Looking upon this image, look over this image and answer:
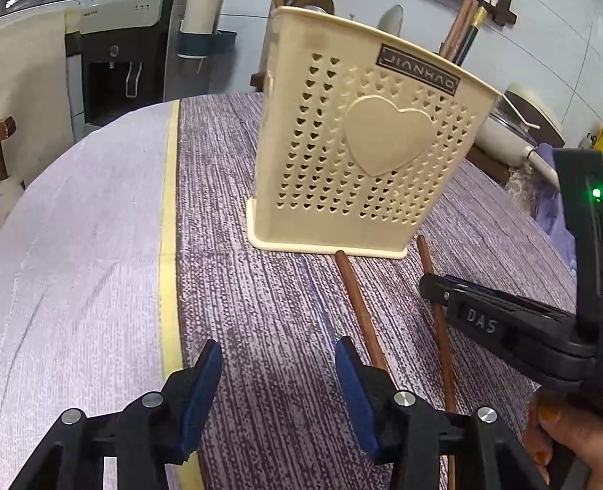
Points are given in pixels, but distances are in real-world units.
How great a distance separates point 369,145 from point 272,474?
0.17 metres

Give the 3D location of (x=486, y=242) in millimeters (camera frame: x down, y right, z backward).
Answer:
(-7, 225, -299)

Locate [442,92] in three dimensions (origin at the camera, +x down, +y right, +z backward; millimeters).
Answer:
(-86, 80, -132)

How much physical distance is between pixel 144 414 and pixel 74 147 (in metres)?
0.34

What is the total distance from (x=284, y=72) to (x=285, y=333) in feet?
0.45

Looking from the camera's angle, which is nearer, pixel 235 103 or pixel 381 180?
pixel 381 180

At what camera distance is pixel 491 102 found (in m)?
0.14

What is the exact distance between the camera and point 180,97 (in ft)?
2.23

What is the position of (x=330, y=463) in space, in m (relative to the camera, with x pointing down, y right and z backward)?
(0.102, 0.016, -0.108)

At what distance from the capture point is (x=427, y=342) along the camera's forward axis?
17.4cm

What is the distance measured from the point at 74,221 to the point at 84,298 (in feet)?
0.27

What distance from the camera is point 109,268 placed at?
6.12 inches

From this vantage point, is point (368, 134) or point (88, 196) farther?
point (88, 196)

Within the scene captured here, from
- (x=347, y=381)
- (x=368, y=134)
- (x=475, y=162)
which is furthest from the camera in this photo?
(x=475, y=162)

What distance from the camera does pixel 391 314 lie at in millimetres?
184

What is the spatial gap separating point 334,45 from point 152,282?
6.47 inches

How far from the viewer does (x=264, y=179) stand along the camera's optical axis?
0.17m

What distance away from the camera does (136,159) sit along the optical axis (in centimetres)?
25.1

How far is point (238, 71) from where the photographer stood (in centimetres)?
76.7

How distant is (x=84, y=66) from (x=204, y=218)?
812mm

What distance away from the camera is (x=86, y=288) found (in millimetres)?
140

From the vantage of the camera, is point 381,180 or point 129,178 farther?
point 129,178

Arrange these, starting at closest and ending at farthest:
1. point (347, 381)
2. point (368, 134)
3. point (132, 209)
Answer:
point (347, 381), point (368, 134), point (132, 209)
